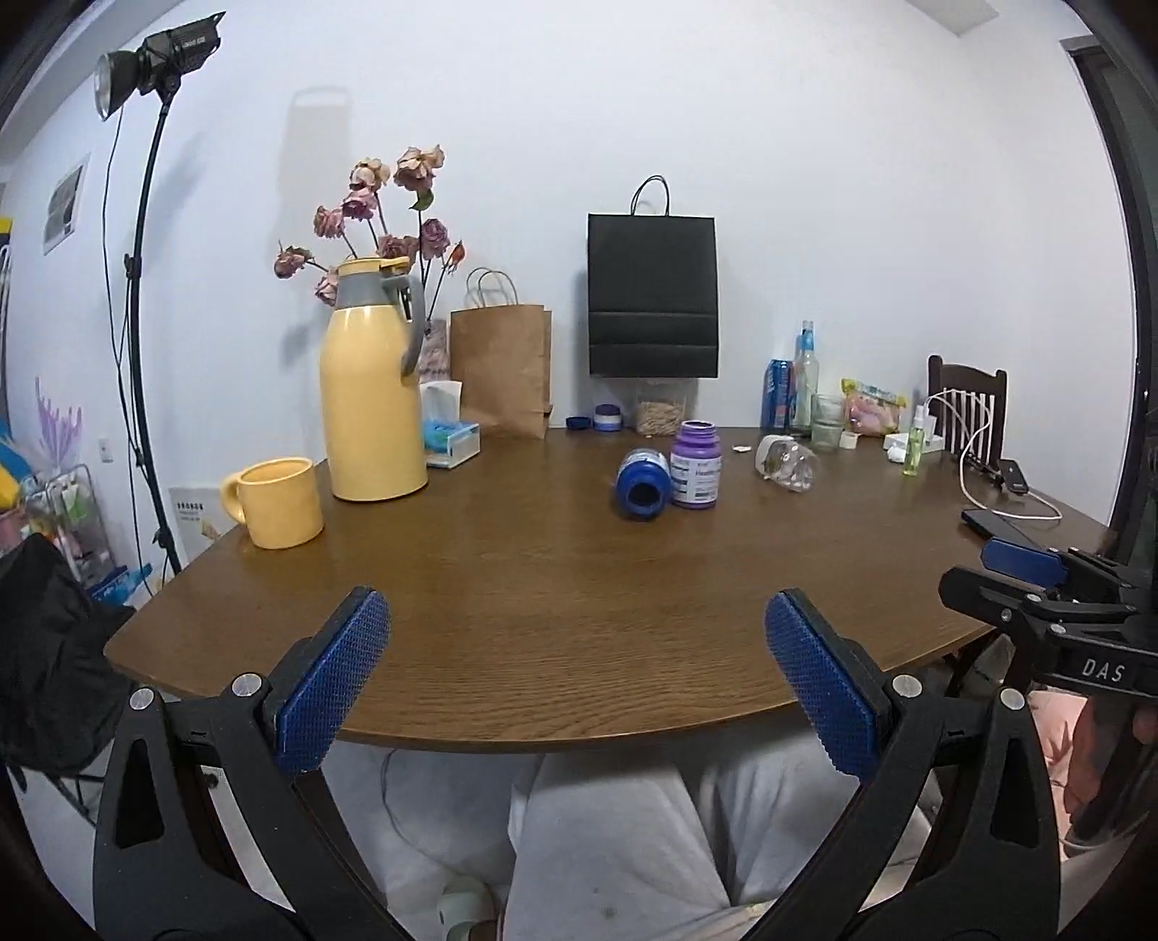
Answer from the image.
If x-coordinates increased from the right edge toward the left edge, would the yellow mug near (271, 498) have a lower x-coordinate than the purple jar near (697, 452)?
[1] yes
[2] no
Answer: 2
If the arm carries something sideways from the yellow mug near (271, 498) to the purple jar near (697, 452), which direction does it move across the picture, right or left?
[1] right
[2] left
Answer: 1
